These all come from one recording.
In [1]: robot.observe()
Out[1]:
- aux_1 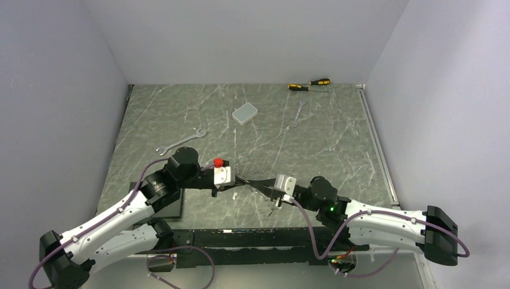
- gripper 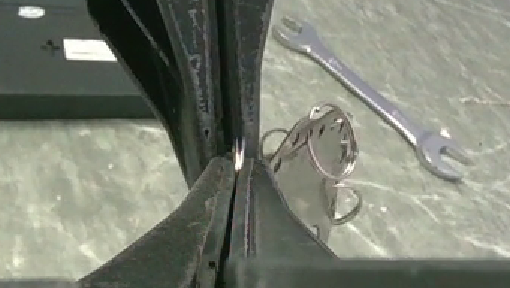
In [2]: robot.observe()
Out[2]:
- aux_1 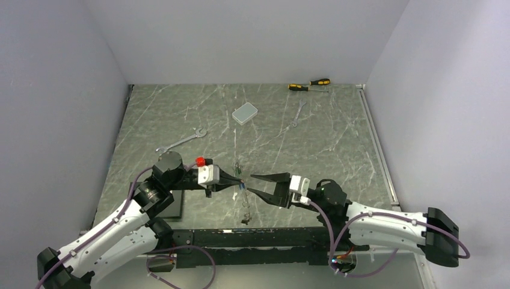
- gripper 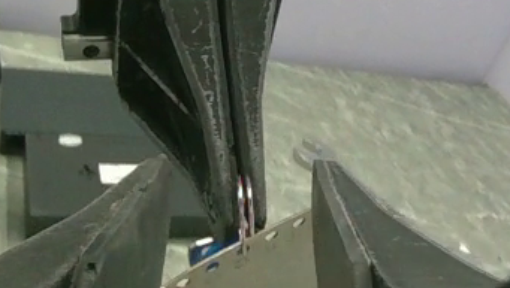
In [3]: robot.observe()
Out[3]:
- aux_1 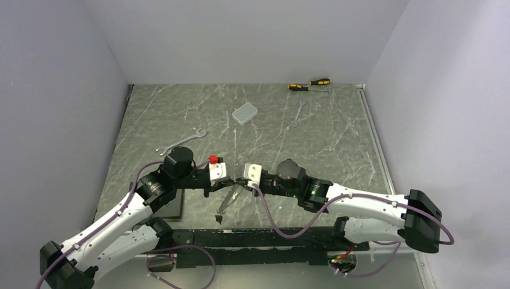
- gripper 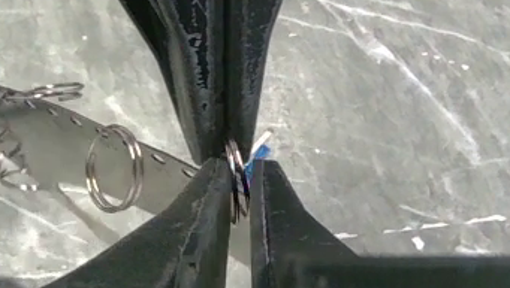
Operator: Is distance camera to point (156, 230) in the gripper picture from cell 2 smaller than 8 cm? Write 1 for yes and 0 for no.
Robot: 0
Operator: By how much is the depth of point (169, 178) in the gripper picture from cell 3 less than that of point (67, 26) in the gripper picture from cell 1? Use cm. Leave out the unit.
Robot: 15.4
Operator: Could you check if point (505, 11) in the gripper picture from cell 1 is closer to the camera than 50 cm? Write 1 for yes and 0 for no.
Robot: 0
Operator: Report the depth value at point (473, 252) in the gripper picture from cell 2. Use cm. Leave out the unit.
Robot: 62.3
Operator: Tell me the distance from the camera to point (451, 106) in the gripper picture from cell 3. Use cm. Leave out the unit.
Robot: 40.8
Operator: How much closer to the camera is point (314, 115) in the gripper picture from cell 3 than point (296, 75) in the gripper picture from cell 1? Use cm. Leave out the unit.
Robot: 21.0
